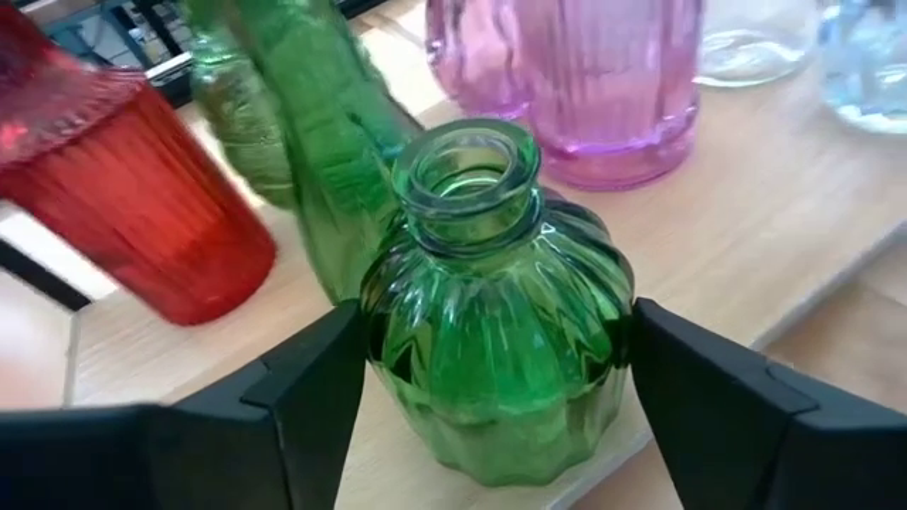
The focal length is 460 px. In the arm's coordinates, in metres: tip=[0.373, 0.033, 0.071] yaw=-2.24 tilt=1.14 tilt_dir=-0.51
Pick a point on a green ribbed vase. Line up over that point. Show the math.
Green ribbed vase: at (495, 347)
Where the gripper would land: (495, 332)
Offset right in the image ≈ 0.002 m
Offset up in the image ≈ -0.014 m
Image right, in the arm's axes = (cos(yaw), sin(yaw)) = (cos(-2.24), sin(-2.24)) = (-0.620, -0.784)
Image up, in the arm's axes = (-sin(yaw), cos(yaw)) = (0.784, -0.620)
Move = offset right * image right + offset up * image up = 0.002 * (-0.620, -0.784) + (-0.014) * (0.784, -0.620) = (-0.012, 0.007) m
New position = tip + move = (0.373, 0.033) + (-0.012, 0.007) = (0.361, 0.040) m
Length of the move = sqrt((-0.012)^2 + 0.007^2) = 0.014 m
Already lined up (within 0.02 m)? 0.014 < 0.02, so yes
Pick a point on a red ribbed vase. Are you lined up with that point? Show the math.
Red ribbed vase: at (135, 199)
Where the gripper would land: (495, 332)
Offset right in the image ≈ -0.116 m
Offset up in the image ≈ 0.058 m
Image right, in the arm's axes = (cos(yaw), sin(yaw)) = (cos(-2.24), sin(-2.24)) = (-0.620, -0.784)
Image up, in the arm's axes = (-sin(yaw), cos(yaw)) = (0.784, -0.620)
Move = offset right * image right + offset up * image up = -0.116 * (-0.620, -0.784) + 0.058 * (0.784, -0.620) = (0.117, 0.055) m
New position = tip + move = (0.373, 0.033) + (0.117, 0.055) = (0.490, 0.088) m
Length of the move = sqrt(0.117^2 + 0.055^2) = 0.129 m
Lined up (within 0.02 m)? 0.129 >= 0.02, so no
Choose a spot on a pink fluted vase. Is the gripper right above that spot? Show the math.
Pink fluted vase: at (581, 85)
Where the gripper would land: (495, 332)
Offset right in the image ≈ 0.038 m
Offset up in the image ≈ 0.090 m
Image right, in the arm's axes = (cos(yaw), sin(yaw)) = (cos(-2.24), sin(-2.24)) = (-0.620, -0.784)
Image up, in the arm's axes = (-sin(yaw), cos(yaw)) = (0.784, -0.620)
Move = offset right * image right + offset up * image up = 0.038 * (-0.620, -0.784) + 0.090 * (0.784, -0.620) = (0.047, -0.086) m
New position = tip + move = (0.373, 0.033) + (0.047, -0.086) = (0.420, -0.053) m
Length of the move = sqrt(0.047^2 + (-0.086)^2) = 0.098 m
Lined up (within 0.02 m)? 0.098 >= 0.02, so no
